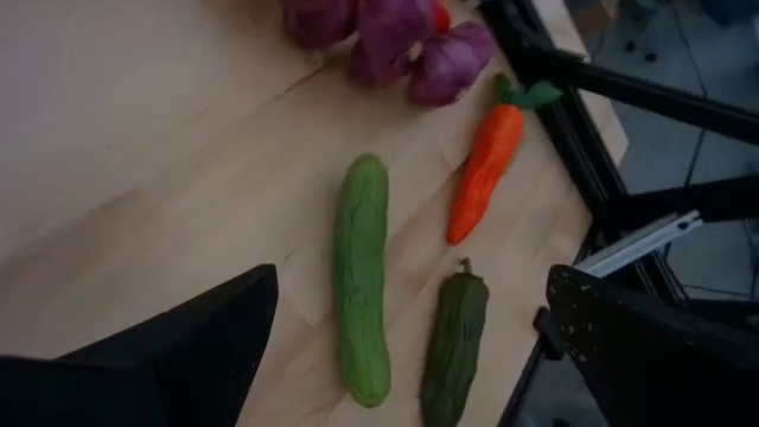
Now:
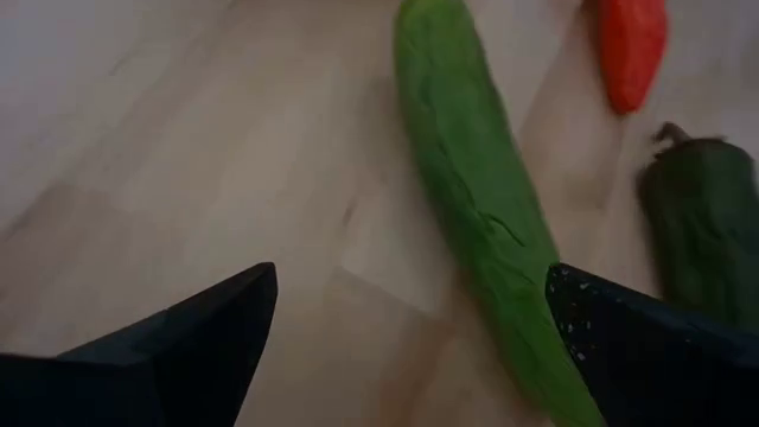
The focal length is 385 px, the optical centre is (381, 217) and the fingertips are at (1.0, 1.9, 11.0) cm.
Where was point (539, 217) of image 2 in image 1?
[379, 294]
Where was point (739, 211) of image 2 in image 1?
[471, 315]
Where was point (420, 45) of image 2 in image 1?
[358, 189]
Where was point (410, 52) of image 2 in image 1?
[352, 190]
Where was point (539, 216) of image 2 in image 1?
[380, 294]
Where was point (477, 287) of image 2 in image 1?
[339, 319]
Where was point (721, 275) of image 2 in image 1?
[452, 344]
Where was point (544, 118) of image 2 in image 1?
[408, 233]
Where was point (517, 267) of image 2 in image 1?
[361, 314]
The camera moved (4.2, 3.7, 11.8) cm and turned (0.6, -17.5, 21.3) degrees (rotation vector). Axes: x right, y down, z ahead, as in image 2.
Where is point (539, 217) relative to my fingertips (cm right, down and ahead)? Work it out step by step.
Match in image 1: (379, 294)
Lens distortion: small
With the camera's turn undone = (379, 294) rotated by (-0.6, 17.5, -21.3) degrees = (529, 275)
Parallax in y = 275 - 217 = 58 px
Pixels from centre = 275 - 217 = 58 px
Depth = (focal length × move down - pixels from centre × move ahead) / parallax = (385 × 3.7 - 58 × 11.8) / 58 = (1424.5 - 684.4) / 58 = 740.1 / 58 = 12.8 cm
Right of the camera = (x - centre x) × depth / focal length = (539 - 381) × 12.8 / 385 = 5.3 cm
Down from the camera = (y - centre y) × depth / focal length = (217 - 217) × 12.8 / 385 = 0.0 cm
From the fingertips = (right, down, depth) - fingertips = (5.3, 0.0, 12.8) - (1.0, 1.9, 11.0) = (4.3, -1.9, 1.8) cm
Between the fingers? no
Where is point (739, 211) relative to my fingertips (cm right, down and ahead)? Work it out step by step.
Match in image 1: (471, 315)
Lens distortion: small
With the camera's turn undone = (471, 315) rotated by (-0.6, 17.5, -21.3) degrees = (644, 265)
Parallax in x = 644 - 739 = -95 px
Pixels from centre = 644 - 381 = 263 px
Depth = (focal length × move right - pixels from centre × move ahead) / parallax = (385 × 4.2 - 263 × 11.8) / (-95) = (1617 - 3103.4) / (-95) = -1486.4 / (-95) = 15.6 cm
Right of the camera ≈ 14.7 cm
Down from the camera ≈ -0.2 cm
From the fingertips = (right, down, depth) - fingertips = (14.7, -0.2, 15.6) - (1.0, 1.9, 11.0) = (13.7, -2.1, 4.6) cm
Between the fingers? no
